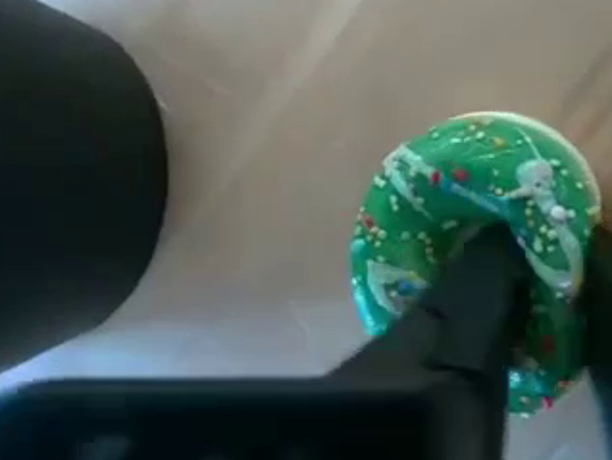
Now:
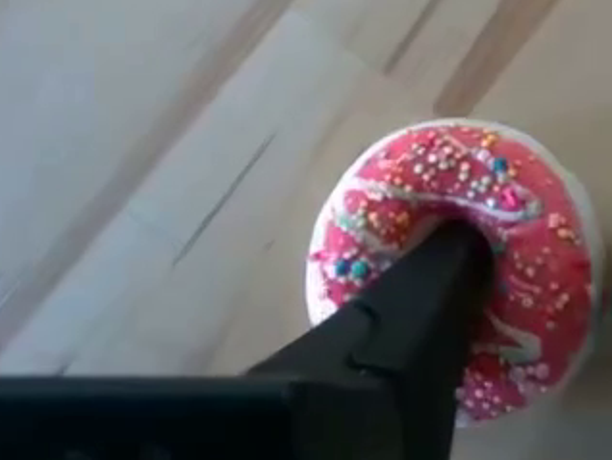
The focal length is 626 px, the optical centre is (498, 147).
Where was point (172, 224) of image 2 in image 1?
out of view
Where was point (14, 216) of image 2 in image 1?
out of view
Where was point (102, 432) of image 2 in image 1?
on the gripper
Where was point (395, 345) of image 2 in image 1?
on the gripper
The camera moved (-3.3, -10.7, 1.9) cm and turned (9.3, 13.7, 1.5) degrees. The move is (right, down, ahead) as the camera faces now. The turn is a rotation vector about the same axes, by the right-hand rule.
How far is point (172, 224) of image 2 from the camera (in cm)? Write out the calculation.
Same point in image 1: out of view, so can't triangulate
Depth ~ 12.9 cm
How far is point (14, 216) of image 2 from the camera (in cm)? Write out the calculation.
Same point in image 1: out of view, so can't triangulate
Depth ~ 13.2 cm
